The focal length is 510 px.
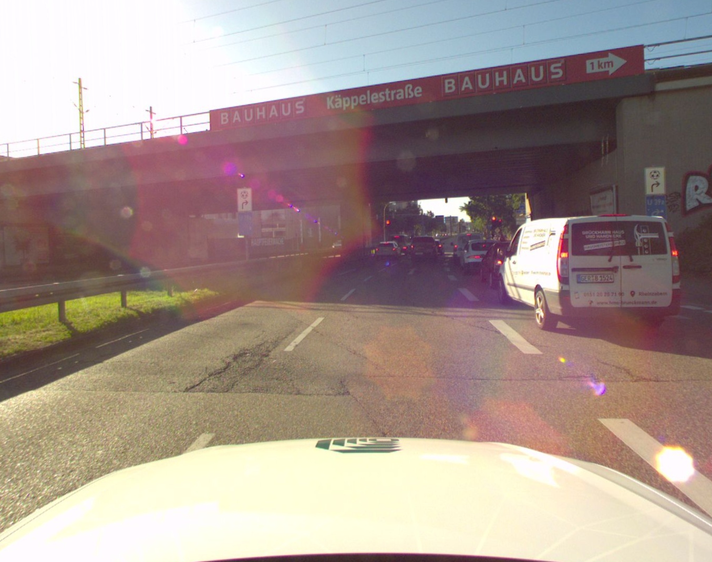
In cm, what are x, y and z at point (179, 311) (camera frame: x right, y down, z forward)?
(-374, 62, 1075)

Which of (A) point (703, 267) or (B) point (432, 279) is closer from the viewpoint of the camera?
(A) point (703, 267)

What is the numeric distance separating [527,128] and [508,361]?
16985 millimetres

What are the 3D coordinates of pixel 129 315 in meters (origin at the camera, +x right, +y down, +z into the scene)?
(-4.10, 0.59, 9.17)

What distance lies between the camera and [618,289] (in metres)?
7.65

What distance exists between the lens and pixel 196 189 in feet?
105

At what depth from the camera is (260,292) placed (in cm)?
1438

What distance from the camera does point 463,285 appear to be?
1518cm

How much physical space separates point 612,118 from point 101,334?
1944cm

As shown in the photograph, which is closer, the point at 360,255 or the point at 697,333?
the point at 697,333

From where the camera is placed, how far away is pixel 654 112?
1741 cm

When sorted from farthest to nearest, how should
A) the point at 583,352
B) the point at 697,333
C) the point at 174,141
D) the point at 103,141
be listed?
the point at 103,141
the point at 174,141
the point at 697,333
the point at 583,352

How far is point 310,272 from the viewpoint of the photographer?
2316 cm

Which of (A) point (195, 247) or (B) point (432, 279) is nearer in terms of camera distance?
(B) point (432, 279)

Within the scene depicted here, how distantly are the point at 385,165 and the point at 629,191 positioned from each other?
11068 millimetres

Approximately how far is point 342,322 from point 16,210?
109 feet

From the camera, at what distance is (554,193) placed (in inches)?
1263

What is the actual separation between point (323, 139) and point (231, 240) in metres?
44.0

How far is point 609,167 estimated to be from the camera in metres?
20.0

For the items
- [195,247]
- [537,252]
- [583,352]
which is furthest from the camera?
[195,247]

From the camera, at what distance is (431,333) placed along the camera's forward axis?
7.88 m

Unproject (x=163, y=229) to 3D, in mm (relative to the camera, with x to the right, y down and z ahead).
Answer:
(-19008, -5072, 49439)

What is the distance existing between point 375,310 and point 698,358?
564 centimetres
